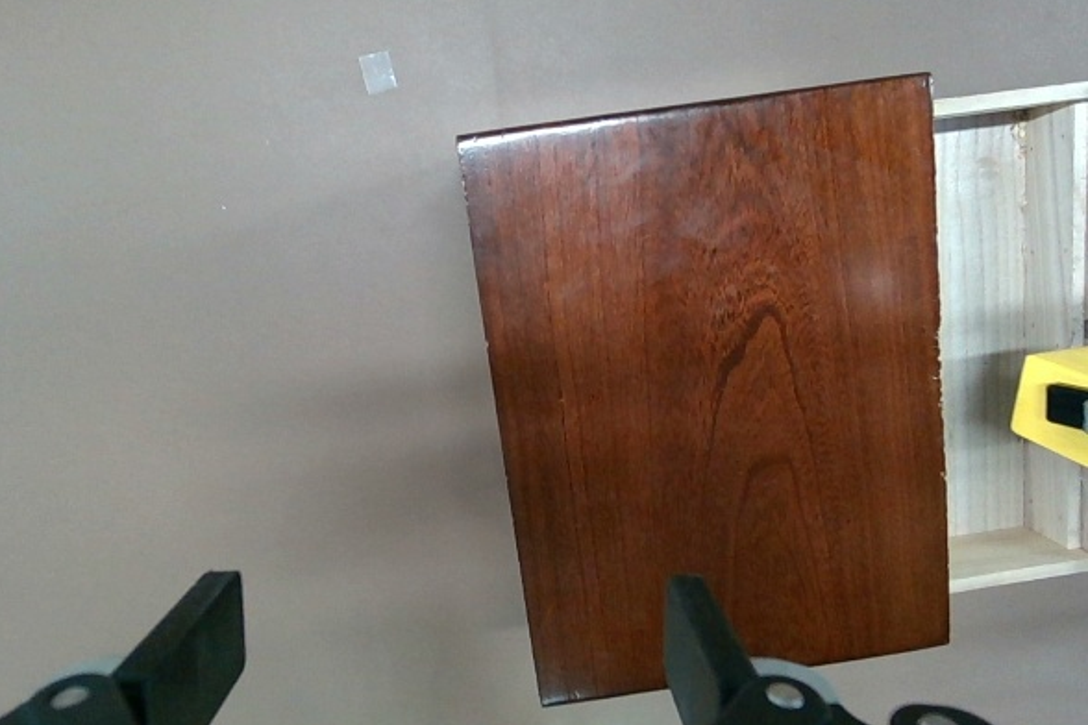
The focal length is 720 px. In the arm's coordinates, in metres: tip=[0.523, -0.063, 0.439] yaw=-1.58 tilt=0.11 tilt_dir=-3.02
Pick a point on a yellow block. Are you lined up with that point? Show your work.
Yellow block: pixel (1061, 441)
Going straight down, the gripper lands at: (481, 293)
Gap right in the image ≈ 0.354 m
Gap up in the image ≈ -0.069 m
Image right, in the arm's axes = (cos(yaw), sin(yaw)) = (cos(-1.58), sin(-1.58)) = (-0.009, -1.000)
Image up, in the arm's axes = (-sin(yaw), cos(yaw)) = (1.000, -0.009)
Move = gap right × image right + gap up × image up = 0.354 × (-0.009, -1.000) + (-0.069) × (1.000, -0.009) = (-0.072, -0.353) m
New position = tip + move = (0.523, -0.063) + (-0.072, -0.353) = (0.451, -0.416) m
Length of the move = √((-0.072)² + (-0.353)²) = 0.360 m
Lined up (within 0.02 m)? 0.360 ≥ 0.02, so no
